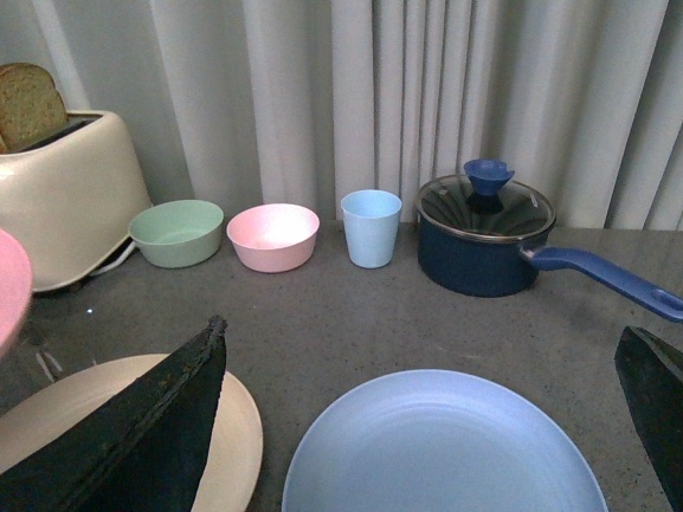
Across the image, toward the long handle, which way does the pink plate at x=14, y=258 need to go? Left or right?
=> right
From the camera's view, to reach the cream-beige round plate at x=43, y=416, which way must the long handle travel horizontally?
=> left
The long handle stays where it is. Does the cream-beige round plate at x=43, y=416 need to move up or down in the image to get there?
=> up
